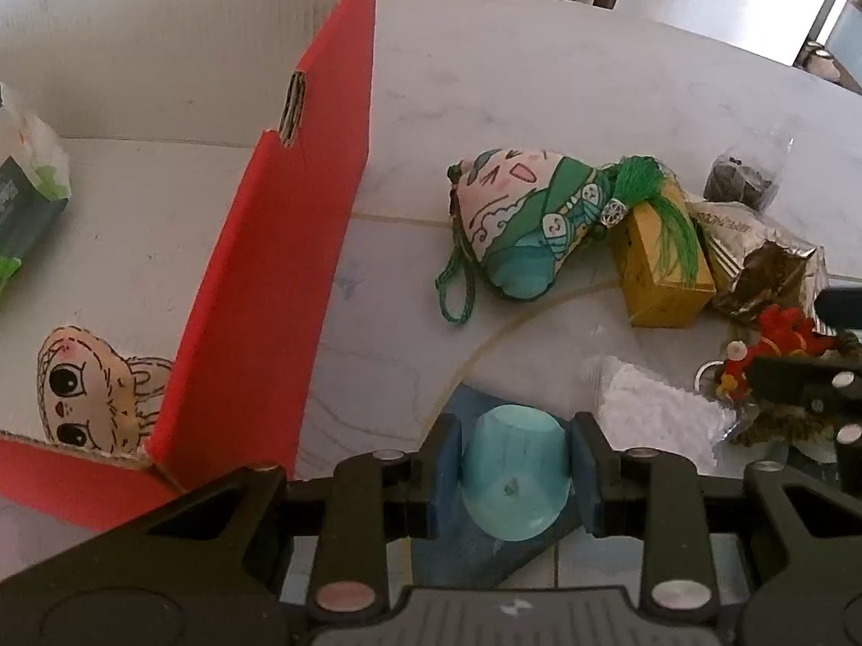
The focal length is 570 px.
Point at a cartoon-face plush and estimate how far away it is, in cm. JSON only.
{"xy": [85, 384], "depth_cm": 14.2}
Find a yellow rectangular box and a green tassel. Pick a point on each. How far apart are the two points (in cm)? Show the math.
Yellow rectangular box: pixel (662, 271), depth ≈ 23.0 cm
Green tassel: pixel (662, 217), depth ≈ 24.9 cm
Gap across the image ≈ 2.5 cm
Depth gap = 24.9 - 23.0 = 1.9 cm
Distance = sqrt(gap across the image^2 + depth gap^2) = sqrt(2.5^2 + 1.9^2) = 3.1 cm
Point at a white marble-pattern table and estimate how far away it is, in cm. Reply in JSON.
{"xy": [673, 86], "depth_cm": 39.6}
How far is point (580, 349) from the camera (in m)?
0.24
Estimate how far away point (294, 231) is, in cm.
15.5
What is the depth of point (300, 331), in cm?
17.6
